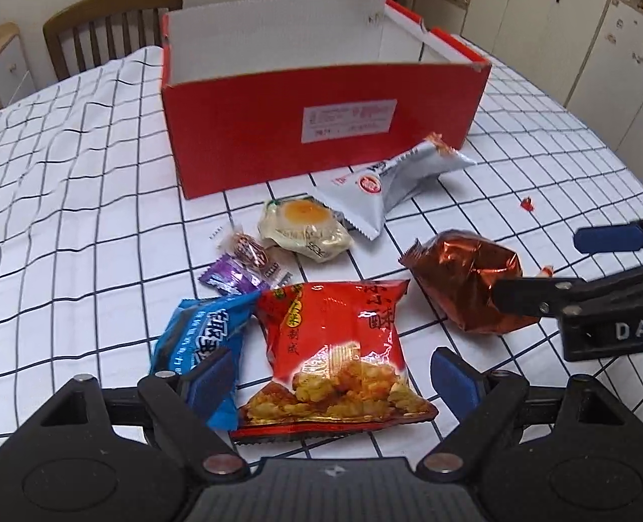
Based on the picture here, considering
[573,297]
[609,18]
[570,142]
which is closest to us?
[573,297]

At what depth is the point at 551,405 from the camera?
79mm

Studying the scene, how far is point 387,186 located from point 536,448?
0.775 feet

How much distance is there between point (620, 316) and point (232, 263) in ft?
0.73

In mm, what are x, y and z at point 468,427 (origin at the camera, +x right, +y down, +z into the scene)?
(31, 35, 69)

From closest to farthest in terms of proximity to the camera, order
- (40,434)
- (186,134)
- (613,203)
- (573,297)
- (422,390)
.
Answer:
(40,434)
(573,297)
(422,390)
(186,134)
(613,203)

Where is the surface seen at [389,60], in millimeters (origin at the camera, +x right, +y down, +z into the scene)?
(86, -261, 433)

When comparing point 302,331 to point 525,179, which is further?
point 525,179

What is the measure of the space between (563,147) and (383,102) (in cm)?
30.0

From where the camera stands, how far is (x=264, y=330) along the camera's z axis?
23.2cm

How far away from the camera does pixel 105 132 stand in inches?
13.83

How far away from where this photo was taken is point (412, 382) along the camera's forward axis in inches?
8.50

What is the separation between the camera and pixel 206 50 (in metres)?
0.37

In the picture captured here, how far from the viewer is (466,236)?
0.22 metres

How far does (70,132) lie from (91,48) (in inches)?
32.31

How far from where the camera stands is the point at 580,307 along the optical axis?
0.368 ft

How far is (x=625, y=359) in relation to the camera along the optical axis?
22.6cm

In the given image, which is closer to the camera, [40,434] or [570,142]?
[40,434]

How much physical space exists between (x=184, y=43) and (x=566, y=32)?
7.005ft

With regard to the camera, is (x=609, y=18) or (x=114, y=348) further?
(x=609, y=18)

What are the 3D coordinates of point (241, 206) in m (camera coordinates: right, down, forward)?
(-0.064, -0.043, 0.293)

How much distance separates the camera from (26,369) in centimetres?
19.3

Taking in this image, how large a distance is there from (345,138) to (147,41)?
979mm
